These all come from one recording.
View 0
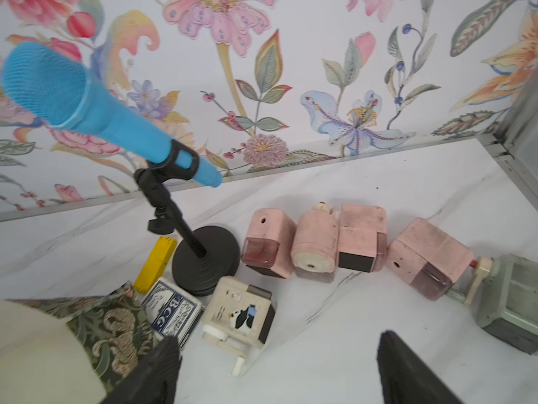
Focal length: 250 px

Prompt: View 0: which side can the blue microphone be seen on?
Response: left

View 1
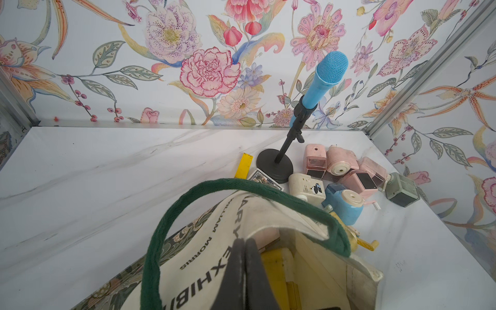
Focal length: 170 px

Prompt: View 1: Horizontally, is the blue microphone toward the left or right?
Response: right

